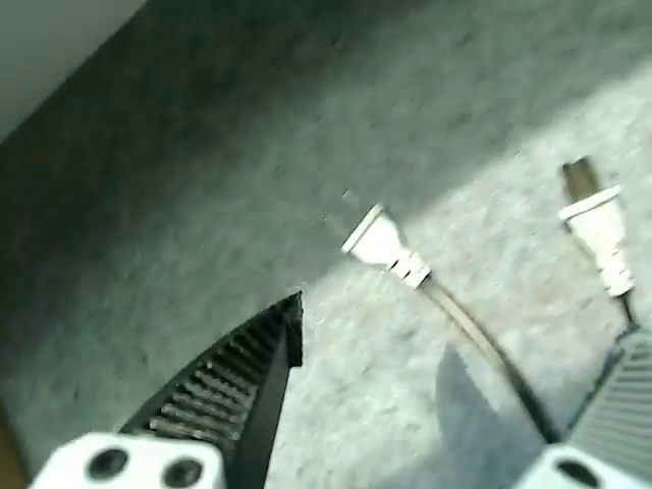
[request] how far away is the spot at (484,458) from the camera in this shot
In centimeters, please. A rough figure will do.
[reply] 20 centimeters
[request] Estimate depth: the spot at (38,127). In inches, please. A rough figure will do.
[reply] 11 inches
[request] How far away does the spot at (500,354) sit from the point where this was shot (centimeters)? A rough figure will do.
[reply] 20 centimeters
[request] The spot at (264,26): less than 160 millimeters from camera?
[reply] no
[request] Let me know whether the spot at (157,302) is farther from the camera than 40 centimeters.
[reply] no
